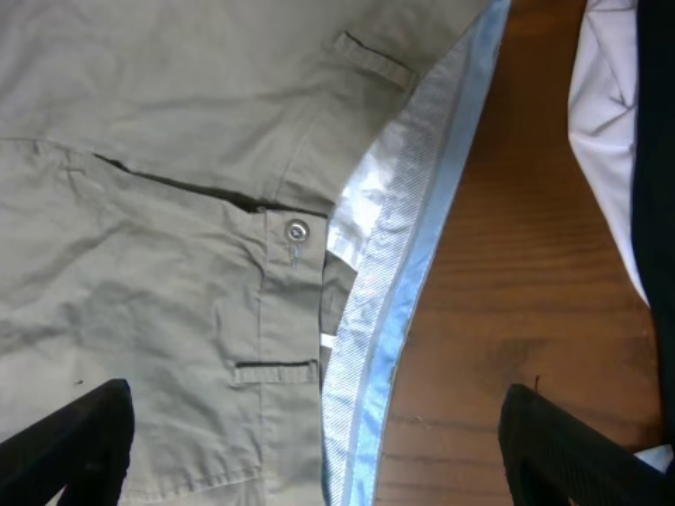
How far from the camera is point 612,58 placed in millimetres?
258

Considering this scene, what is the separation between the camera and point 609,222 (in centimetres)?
26.6

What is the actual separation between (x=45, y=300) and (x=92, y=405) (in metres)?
0.27

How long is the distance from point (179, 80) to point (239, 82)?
4.1 cm

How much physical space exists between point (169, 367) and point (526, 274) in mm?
227

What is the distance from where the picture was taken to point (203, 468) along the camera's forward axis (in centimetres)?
28.5

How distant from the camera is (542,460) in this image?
0.08m

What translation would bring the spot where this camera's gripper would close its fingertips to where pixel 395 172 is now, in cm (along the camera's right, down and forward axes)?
(3.8, -8.1, 16.7)

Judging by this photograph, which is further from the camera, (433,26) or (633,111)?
(433,26)

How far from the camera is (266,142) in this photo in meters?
0.29

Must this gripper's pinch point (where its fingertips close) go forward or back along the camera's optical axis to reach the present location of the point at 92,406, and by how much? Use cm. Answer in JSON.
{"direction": "back", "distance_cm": 1.7}

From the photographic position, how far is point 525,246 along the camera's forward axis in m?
0.27

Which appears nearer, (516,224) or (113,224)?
(516,224)

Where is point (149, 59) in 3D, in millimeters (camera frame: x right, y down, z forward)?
(-124, -127, 293)

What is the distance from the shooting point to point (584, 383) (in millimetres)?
268

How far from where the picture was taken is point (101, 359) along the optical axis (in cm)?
29.2

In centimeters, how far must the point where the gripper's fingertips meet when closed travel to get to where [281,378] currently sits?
19.4

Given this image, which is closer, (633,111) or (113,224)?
(633,111)

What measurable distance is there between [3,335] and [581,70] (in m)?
0.40

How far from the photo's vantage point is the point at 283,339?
282mm

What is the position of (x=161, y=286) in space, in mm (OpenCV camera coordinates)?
(-114, 21, 290)

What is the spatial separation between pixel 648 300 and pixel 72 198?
358 mm

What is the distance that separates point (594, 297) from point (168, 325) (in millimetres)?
258

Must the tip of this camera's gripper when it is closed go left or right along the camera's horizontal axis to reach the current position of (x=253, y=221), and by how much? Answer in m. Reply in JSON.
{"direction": "left", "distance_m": 0.048}

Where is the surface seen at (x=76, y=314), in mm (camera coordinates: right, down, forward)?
(-173, 41, 294)
